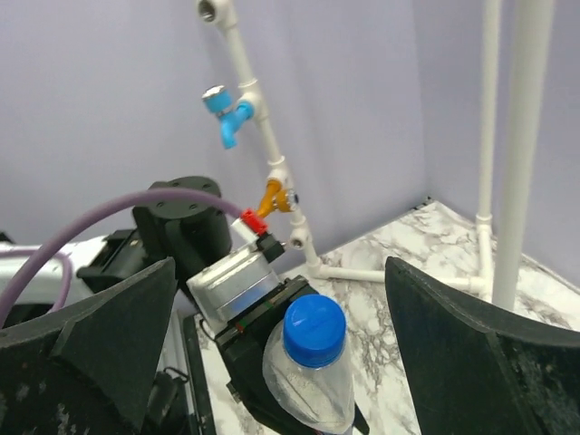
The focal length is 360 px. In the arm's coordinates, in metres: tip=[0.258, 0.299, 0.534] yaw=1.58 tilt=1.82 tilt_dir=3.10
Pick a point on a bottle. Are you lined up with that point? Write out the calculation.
Bottle: at (306, 371)
Where the gripper would land if lowered vertically: (296, 317)
Error right in the image ≈ -0.002 m
Error up in the image ≈ -0.008 m
Image right, in the arm's axes = (cos(yaw), sin(yaw)) = (cos(1.58), sin(1.58)) = (-0.009, 1.000)
Image up, in the arm's axes = (-sin(yaw), cos(yaw)) = (-1.000, -0.009)
Move = error right × image right + error up × image up = -0.002 × (-0.009, 1.000) + (-0.008) × (-1.000, -0.009) = (0.008, -0.002) m
New position = tip + move = (0.258, 0.299) + (0.008, -0.002) = (0.266, 0.297) m
Length of the move = √(0.008² + (-0.002)²) = 0.008 m
Lined up (within 0.02 m)? 0.008 < 0.02, so yes
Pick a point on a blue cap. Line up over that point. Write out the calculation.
Blue cap: at (314, 321)
Where the gripper would land if lowered vertically: (296, 317)
Error right in the image ≈ 0.008 m
Error up in the image ≈ -0.002 m
Image right, in the arm's axes = (cos(yaw), sin(yaw)) = (cos(1.58), sin(1.58)) = (-0.009, 1.000)
Image up, in the arm's axes = (-sin(yaw), cos(yaw)) = (-1.000, -0.009)
Move = error right × image right + error up × image up = 0.008 × (-0.009, 1.000) + (-0.002) × (-1.000, -0.009) = (0.002, 0.008) m
New position = tip + move = (0.258, 0.299) + (0.002, 0.008) = (0.260, 0.307) m
Length of the move = √(0.002² + 0.008²) = 0.008 m
Lined up already (within 0.02 m)? 0.008 < 0.02, so yes
